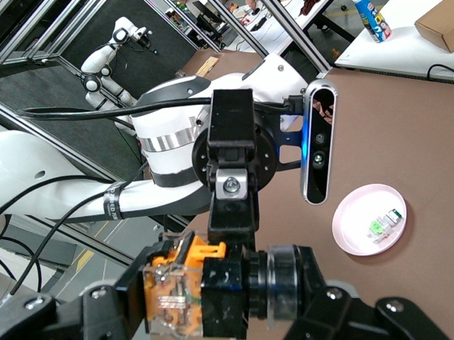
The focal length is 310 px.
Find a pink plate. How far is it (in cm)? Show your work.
Pixel: (369, 202)
Endpoints: (333, 219), (406, 219)
Span in pixels = 406 − 333 = 73 px
Actual span ≈ 17.0 cm
Depth = focal length × actual span / span in pixels = 310 × 17.0 / 73 = 72.2 cm
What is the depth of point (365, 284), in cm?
64.5
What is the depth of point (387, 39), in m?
1.12
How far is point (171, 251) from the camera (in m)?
0.13
